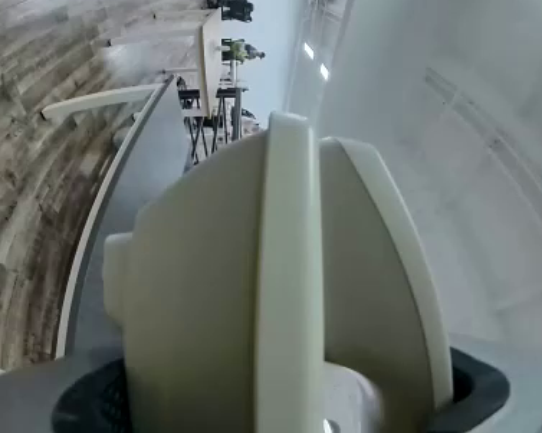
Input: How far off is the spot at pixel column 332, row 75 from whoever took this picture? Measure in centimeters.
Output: 247 centimeters.
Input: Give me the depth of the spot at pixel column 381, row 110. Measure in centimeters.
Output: 284 centimeters.
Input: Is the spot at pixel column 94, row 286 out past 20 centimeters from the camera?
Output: Yes.
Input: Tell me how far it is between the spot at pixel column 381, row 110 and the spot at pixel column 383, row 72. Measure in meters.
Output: 0.59 meters.
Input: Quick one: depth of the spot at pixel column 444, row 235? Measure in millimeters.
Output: 2494 millimeters.
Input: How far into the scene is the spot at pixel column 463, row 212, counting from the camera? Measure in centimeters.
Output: 216 centimeters.
